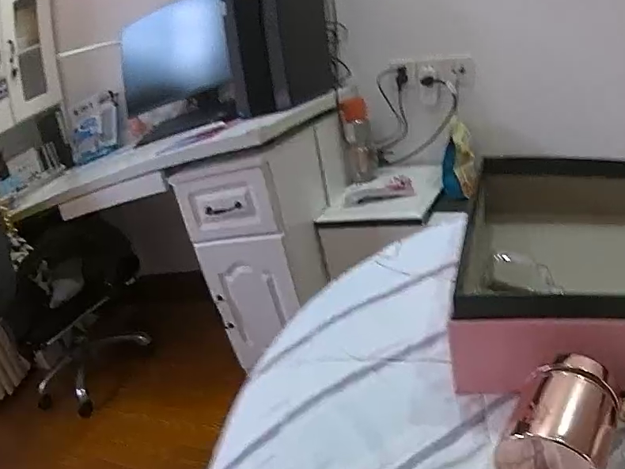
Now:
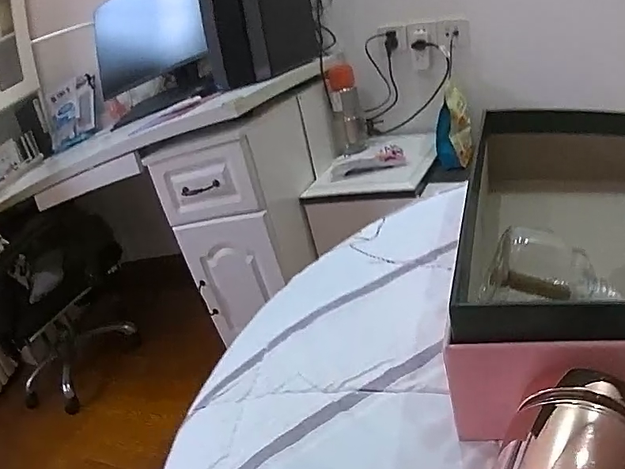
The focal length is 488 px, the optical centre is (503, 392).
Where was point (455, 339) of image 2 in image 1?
[456, 317]
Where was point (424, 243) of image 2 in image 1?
[434, 260]
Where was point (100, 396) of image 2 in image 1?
[113, 401]
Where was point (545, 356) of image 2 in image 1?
[521, 329]
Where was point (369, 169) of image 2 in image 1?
[379, 198]
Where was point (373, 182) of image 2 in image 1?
[383, 210]
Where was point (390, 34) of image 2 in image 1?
[401, 70]
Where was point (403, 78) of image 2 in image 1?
[412, 112]
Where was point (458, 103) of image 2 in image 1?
[463, 137]
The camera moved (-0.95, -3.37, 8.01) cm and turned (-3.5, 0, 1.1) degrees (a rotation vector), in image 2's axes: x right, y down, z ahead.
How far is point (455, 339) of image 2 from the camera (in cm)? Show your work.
In image 1: (456, 317)
Lens distortion: small
Corrected for the turn = (456, 317) rotated by (3.5, 0, -1.1) degrees = (454, 287)
Disparity in y = 287 - 339 = -52 px
Pixels from centre = 287 - 392 = -105 px
Depth = (focal length * move down - pixels from centre * move ahead) / disparity = (488 * (-3.37) - (-105) * 8.01) / (-52) = (-1644.56 - (-841.05)) / (-52) = -803.51 / (-52) = 15.5 cm
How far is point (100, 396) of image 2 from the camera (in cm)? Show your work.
In image 1: (113, 401)
Lens distortion: too large to triangulate
Depth by eye ≈ 119.7 cm
